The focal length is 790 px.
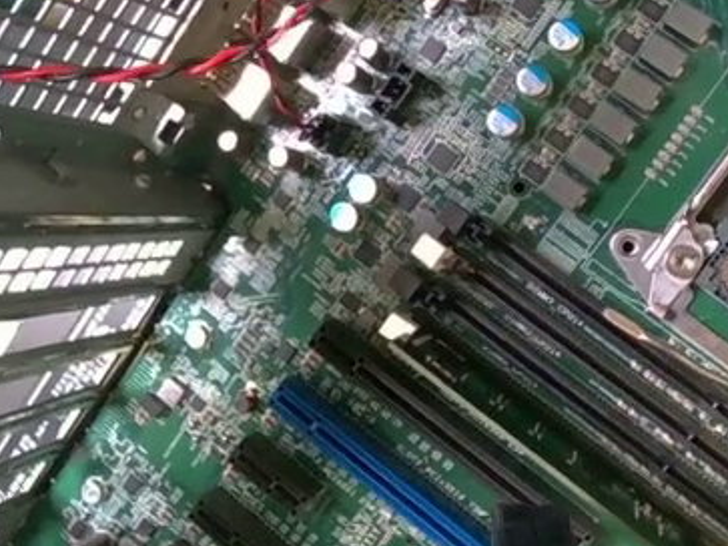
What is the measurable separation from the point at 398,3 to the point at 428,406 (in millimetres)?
109

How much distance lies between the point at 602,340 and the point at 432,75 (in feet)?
0.276

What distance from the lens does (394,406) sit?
210 millimetres

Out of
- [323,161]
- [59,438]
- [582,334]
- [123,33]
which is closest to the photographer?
[123,33]

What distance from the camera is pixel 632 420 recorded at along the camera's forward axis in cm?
20.1

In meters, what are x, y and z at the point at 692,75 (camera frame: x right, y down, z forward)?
(0.083, -0.050, 0.189)

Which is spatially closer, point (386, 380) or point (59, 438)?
point (386, 380)

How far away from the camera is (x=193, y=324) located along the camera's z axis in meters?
0.237

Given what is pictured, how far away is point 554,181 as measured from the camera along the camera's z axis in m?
0.196

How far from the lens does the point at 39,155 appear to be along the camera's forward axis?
7.25 inches

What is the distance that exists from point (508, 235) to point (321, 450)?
77 mm

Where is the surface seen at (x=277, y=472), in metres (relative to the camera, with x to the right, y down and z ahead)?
(-0.023, 0.054, 0.221)

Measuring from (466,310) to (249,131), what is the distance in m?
0.081

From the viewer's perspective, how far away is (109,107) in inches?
7.62

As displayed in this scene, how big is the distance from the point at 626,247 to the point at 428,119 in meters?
0.063

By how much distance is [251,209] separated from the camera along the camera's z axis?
9.10 inches

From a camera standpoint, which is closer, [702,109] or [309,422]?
[702,109]

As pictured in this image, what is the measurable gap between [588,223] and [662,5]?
59mm

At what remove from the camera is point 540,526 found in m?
0.132

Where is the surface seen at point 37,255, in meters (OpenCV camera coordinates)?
(-0.067, -0.004, 0.172)

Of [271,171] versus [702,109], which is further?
[271,171]

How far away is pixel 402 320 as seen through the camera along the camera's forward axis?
0.198 meters

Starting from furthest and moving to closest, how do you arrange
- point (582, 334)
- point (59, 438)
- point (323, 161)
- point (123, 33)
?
1. point (59, 438)
2. point (323, 161)
3. point (582, 334)
4. point (123, 33)
